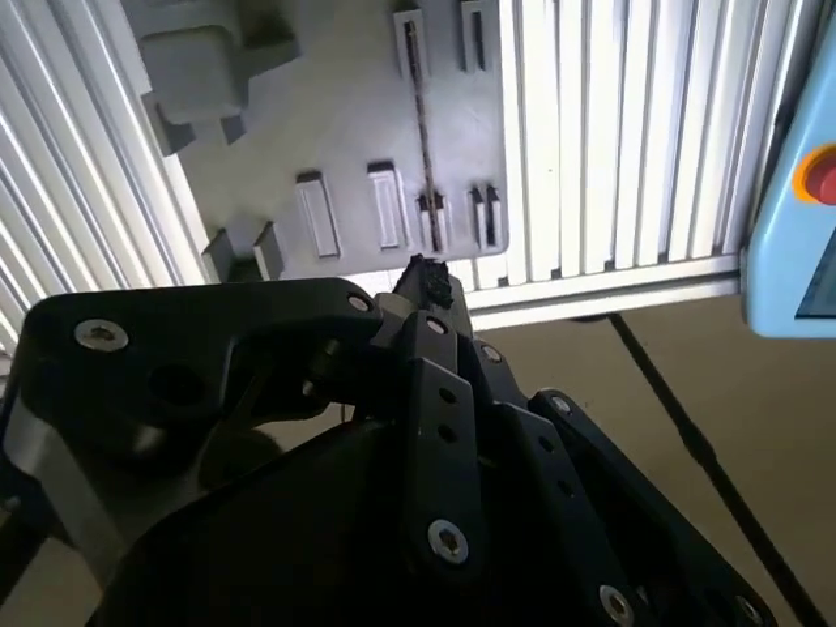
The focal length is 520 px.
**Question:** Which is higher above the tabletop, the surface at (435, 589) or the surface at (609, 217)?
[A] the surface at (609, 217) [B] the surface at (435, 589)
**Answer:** B

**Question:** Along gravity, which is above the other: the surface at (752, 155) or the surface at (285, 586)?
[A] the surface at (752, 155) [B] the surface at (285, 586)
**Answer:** B

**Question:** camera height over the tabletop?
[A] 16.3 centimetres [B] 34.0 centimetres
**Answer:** B

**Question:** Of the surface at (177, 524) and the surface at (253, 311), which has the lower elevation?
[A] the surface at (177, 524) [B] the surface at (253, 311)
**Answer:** B

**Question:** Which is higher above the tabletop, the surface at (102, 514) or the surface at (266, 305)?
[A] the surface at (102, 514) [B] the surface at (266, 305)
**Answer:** A

